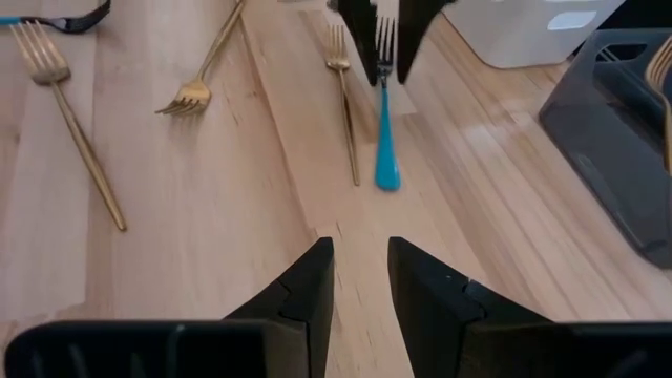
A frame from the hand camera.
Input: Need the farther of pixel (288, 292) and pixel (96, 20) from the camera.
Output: I think pixel (96, 20).
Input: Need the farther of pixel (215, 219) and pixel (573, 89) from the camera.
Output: I think pixel (573, 89).
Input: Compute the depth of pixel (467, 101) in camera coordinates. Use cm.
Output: Approximately 34.4 cm.
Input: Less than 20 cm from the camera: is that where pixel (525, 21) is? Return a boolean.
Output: False
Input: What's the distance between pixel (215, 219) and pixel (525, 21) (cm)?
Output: Roughly 34.0 cm in a straight line.
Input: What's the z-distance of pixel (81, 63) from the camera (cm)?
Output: That's 29.5 cm.
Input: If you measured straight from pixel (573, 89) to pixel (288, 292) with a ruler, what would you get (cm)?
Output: About 34.1 cm, straight-line.
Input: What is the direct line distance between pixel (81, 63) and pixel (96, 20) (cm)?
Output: Around 5.3 cm.
